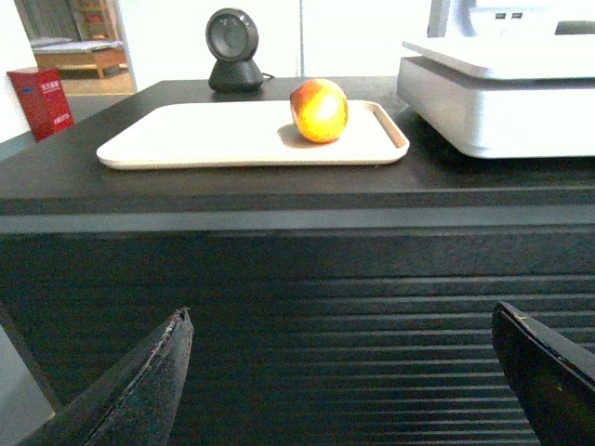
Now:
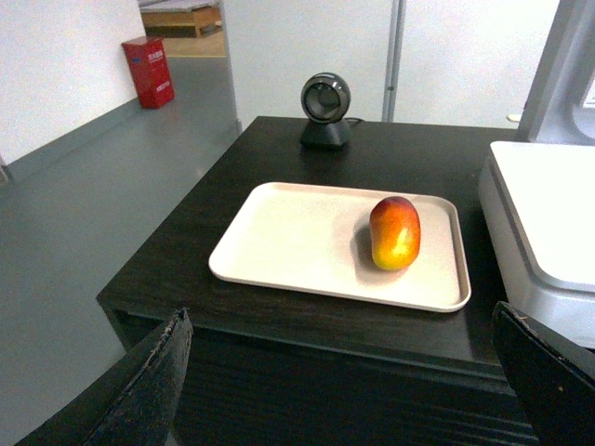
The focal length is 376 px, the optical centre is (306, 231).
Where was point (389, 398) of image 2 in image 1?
[338, 270]
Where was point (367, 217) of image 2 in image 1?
[289, 120]
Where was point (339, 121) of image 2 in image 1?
[250, 59]
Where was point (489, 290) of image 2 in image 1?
[426, 148]
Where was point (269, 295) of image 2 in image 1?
[179, 175]
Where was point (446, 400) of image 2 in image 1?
[403, 257]
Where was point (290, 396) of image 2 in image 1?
[219, 297]
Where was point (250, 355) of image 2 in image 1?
[160, 244]
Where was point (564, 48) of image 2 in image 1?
out of view
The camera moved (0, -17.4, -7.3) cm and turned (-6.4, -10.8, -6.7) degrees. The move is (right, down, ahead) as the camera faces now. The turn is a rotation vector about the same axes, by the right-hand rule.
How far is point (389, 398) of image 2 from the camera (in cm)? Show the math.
Match in image 1: (338, 270)
Lens distortion: small
Without the rotation = (338, 270) rotated by (6.4, 10.8, 6.7) degrees = (408, 236)
Parallax in y = 236 - 398 = -162 px
Pixels from centre = 236 - 231 = 5 px
Depth = (focal length × move down - pixels from centre × move ahead) / parallax = (376 × (-17.4) - 5 × (-7.3)) / (-162) = (-6542.4 - (-36.5)) / (-162) = -6505.9 / (-162) = 40.2 cm
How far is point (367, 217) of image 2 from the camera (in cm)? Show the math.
Match in image 1: (289, 120)
Lens distortion: small
Without the rotation = (289, 120) rotated by (6.4, 10.8, 6.7) degrees = (377, 74)
Parallax in y = 74 - 217 = -143 px
Pixels from centre = 74 - 231 = -157 px
Depth = (focal length × move down - pixels from centre × move ahead) / parallax = (376 × (-17.4) - (-157) × (-7.3)) / (-143) = (-6542.4 - 1146.1) / (-143) = -7688.5 / (-143) = 53.8 cm
